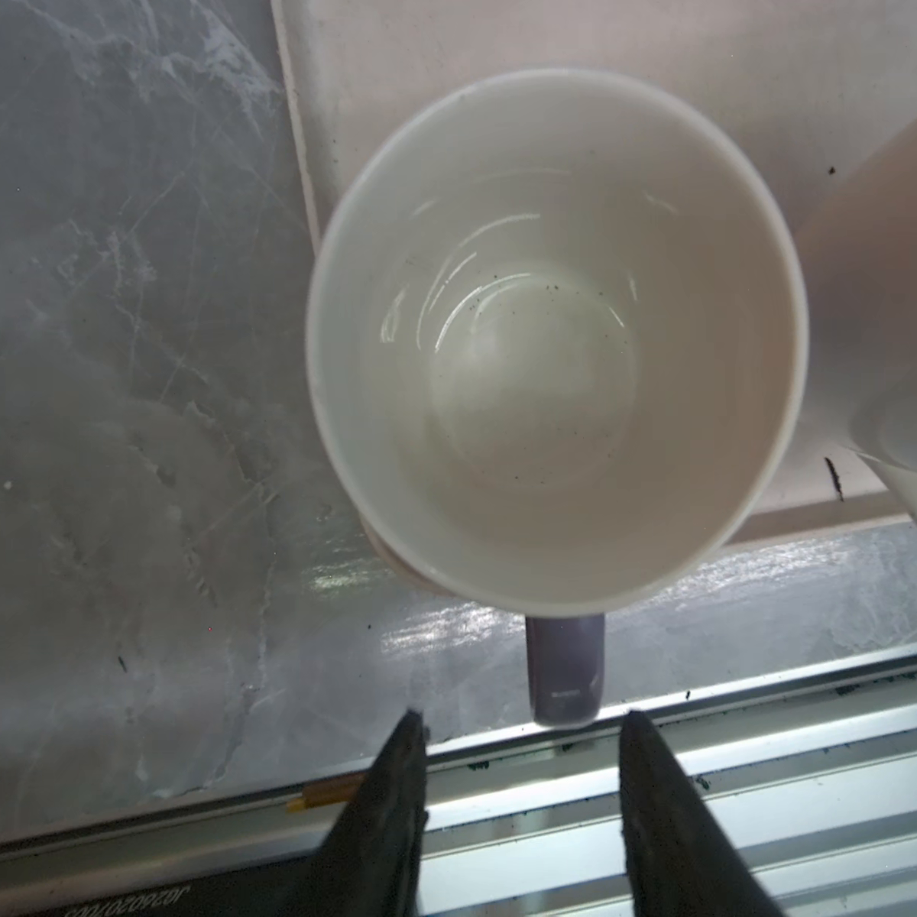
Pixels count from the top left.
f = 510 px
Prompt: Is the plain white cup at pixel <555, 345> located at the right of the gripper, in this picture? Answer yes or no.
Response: Yes

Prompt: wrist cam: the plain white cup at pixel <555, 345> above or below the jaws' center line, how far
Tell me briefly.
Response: Shift 4.1 cm up to line up.

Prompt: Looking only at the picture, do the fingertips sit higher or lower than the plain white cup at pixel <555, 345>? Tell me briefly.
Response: In the picture, the fingertips appear lower than the plain white cup at pixel <555, 345>.

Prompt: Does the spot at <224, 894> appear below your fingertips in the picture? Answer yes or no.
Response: Yes.

